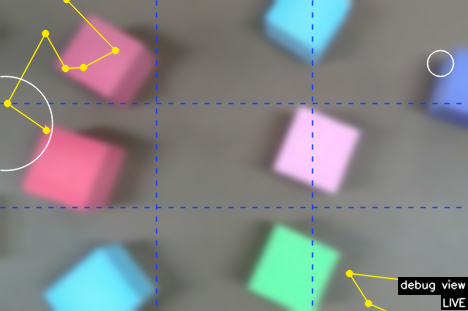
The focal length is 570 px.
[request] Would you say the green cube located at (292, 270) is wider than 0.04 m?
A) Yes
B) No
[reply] A
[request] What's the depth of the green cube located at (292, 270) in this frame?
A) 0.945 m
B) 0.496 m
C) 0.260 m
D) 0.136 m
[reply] B
